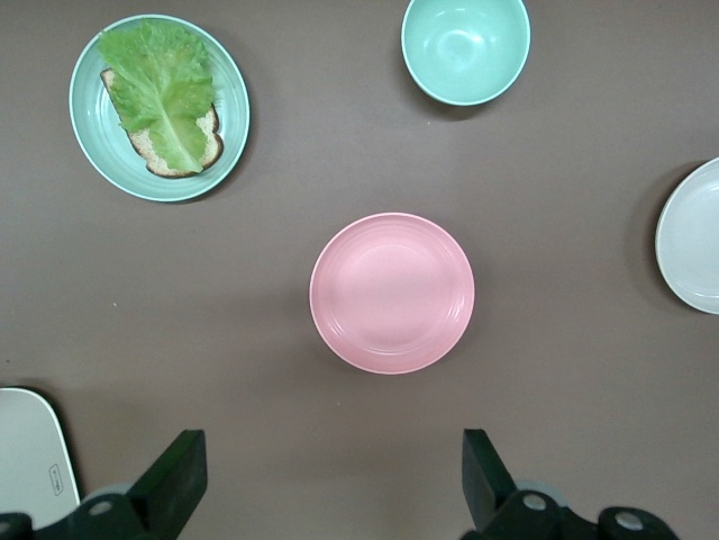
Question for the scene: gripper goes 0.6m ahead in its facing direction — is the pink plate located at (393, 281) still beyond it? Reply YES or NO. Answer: NO
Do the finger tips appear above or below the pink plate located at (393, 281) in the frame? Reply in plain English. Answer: The finger tips appear below the pink plate located at (393, 281) in the frame.
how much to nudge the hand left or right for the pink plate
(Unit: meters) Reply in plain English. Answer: I need to move sideways to line up with the pink plate, and the move is 0.048m to the right.
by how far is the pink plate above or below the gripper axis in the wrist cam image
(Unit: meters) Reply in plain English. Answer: To bring the jaws onto the pink plate vertically in the wrist view, the gripper should travel 0.020m up.
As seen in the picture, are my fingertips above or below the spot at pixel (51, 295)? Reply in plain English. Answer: In the picture, the fingertips are below the spot at pixel (51, 295).
